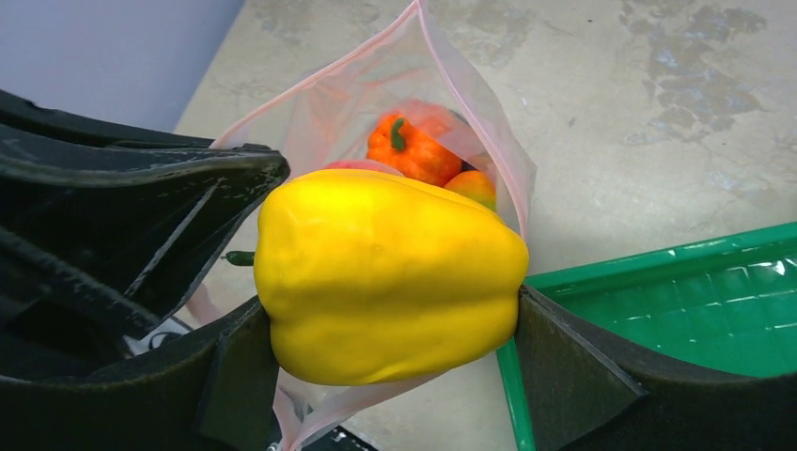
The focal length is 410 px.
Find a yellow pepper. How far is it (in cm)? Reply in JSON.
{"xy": [391, 262], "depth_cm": 10.4}
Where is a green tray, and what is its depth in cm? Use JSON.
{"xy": [715, 318], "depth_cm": 33.5}
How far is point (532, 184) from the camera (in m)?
0.398
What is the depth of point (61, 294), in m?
0.109
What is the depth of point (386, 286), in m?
0.106
